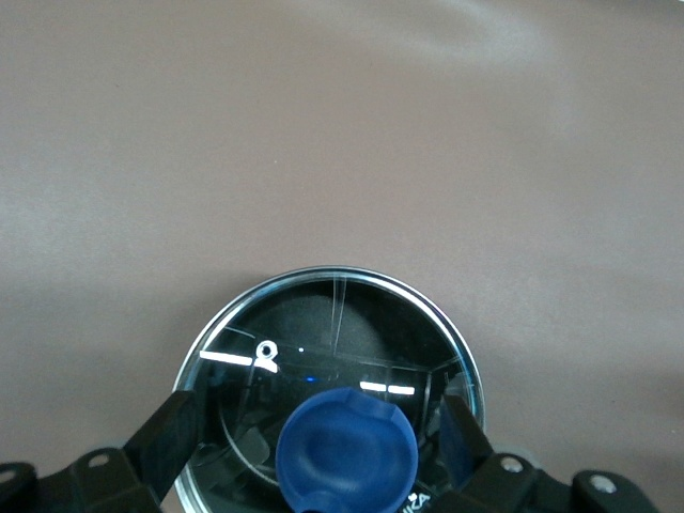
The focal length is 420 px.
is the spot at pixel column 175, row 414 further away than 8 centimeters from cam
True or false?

True.

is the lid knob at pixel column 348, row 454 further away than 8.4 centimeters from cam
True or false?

True.

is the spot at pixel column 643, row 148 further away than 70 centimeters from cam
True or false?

False.

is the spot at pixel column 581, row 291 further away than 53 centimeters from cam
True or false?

False.

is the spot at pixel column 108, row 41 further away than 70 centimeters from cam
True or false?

False.

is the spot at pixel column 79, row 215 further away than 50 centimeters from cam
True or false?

False.

